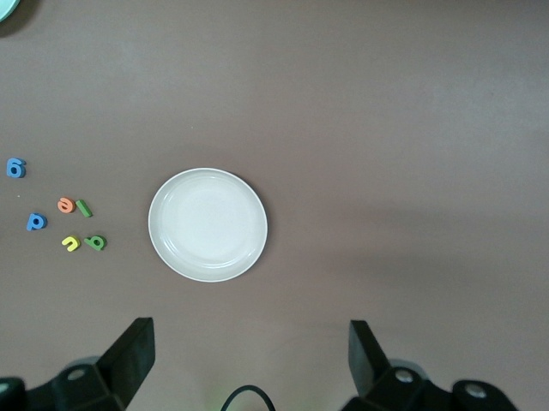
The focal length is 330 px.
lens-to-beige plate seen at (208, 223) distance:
22.6 in
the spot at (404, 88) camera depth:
20.5 in
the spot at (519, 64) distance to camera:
20.1 in
